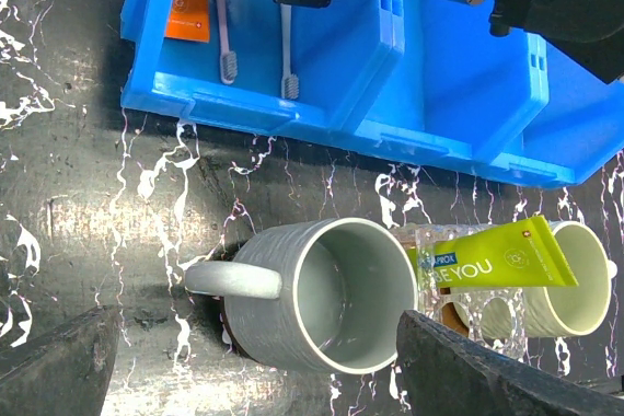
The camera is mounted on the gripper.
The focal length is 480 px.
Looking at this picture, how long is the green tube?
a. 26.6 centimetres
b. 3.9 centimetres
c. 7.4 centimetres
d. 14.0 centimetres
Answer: c
